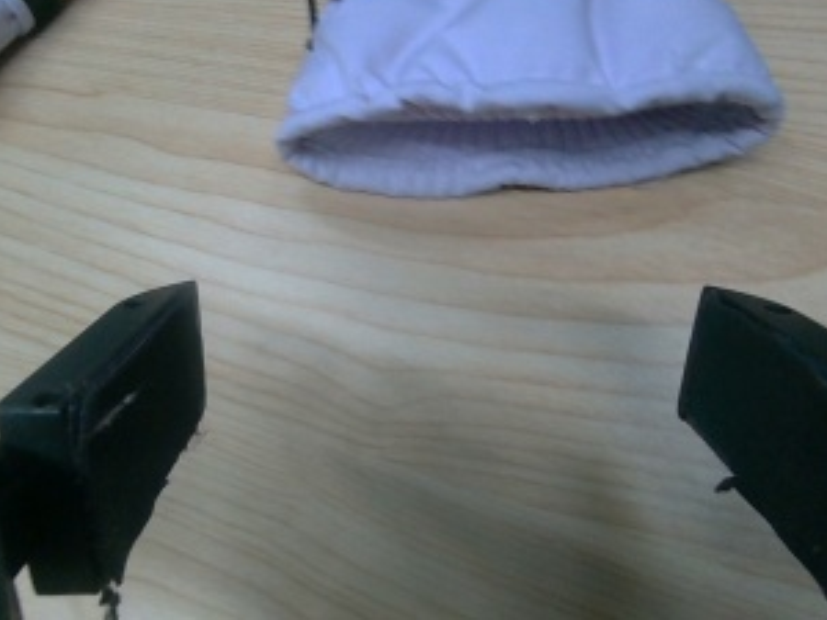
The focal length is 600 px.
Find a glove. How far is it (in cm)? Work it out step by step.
Pixel: (563, 75)
Endpoints: (299, 78), (770, 78)
Apparent size = 770 - 299 = 471 px
Actual size ≈ 10.8 cm
Distance from the camera = focal length · actual size / apparent size = 600 · 10.8 / 471 = 13.8 cm
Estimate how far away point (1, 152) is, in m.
0.191
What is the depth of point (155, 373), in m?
0.080
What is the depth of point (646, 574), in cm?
11.0
